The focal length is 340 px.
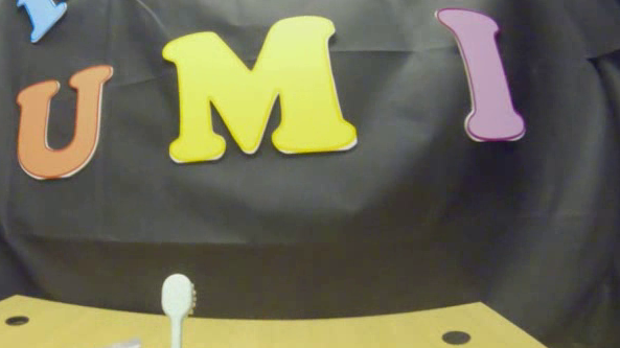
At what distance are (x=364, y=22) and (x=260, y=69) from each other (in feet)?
0.873

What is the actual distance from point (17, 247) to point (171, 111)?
0.564m

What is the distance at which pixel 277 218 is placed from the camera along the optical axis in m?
0.607

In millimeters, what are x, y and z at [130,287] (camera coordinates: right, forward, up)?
(-365, 588, -274)

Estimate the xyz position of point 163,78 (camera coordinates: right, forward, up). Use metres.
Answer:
(-0.304, 0.663, 0.248)

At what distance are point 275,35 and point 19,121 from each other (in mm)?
725

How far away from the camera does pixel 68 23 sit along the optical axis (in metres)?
0.703

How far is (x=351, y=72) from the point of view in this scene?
647 millimetres

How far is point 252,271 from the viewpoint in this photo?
1.973 feet

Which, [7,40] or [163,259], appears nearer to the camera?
[163,259]

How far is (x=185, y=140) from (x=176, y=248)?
9.71 inches

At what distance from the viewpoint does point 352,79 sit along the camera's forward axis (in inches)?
25.36

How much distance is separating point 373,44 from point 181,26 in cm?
43.8

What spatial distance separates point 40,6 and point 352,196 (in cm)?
116.1

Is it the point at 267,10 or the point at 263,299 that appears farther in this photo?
the point at 267,10

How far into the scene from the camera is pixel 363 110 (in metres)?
0.634

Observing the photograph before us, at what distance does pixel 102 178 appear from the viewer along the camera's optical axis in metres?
0.616

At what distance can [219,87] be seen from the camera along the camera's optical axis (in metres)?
0.655

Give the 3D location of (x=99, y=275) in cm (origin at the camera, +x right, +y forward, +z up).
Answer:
(-44.2, 58.6, -25.1)

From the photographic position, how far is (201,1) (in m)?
0.695

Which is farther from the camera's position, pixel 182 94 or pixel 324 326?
pixel 182 94
